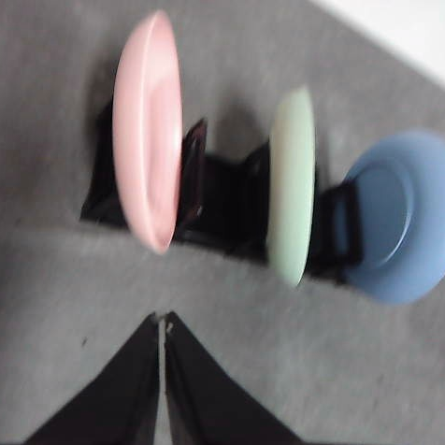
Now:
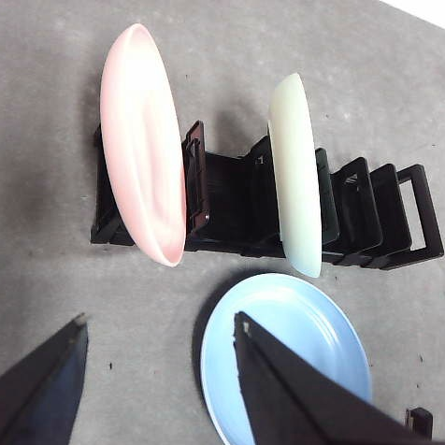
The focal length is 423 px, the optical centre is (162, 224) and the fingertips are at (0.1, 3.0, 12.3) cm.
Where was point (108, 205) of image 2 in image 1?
[105, 183]
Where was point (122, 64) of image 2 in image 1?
[142, 50]
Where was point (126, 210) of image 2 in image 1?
[127, 186]
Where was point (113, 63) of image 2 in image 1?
[133, 47]
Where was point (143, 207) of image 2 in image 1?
[144, 185]
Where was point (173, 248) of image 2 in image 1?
[162, 235]
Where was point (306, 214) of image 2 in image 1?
[296, 222]
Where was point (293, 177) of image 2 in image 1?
[289, 184]
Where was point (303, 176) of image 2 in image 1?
[299, 185]
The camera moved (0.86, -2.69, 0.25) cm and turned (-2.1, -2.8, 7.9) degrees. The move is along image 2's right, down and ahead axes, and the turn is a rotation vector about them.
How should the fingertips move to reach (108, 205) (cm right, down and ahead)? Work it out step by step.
In image 1: (105, 183)
Lens distortion: small
With the camera's turn undone = (105, 183) rotated by (2.1, 2.8, -7.9) degrees = (120, 174)
Shift in y = 174 − 205 = -31 px
Pixels from centre = 174 − 224 = -50 px
Depth = (focal length × move down − pixels from centre × move ahead) ÷ shift = (423 × (-2.69) − (-50) × 0.25) ÷ (-31) = (-1137.87 − (-12.5)) ÷ (-31) = -1125.37 ÷ (-31) = 36.3 cm
Right of the camera = (x − centre x) × depth ÷ focal length = (108 − 162) × 36.3 ÷ 423 = -4.6 cm
Down from the camera = (y − centre y) × depth ÷ focal length = (205 − 224) × 36.3 ÷ 423 = -1.6 cm
Offset = (right, down, depth) − fingertips = (-4.6, -1.6, 36.3) − (0.1, 3.0, 12.3) = (-4.7, -4.6, 24.0) cm
Between the fingers? no
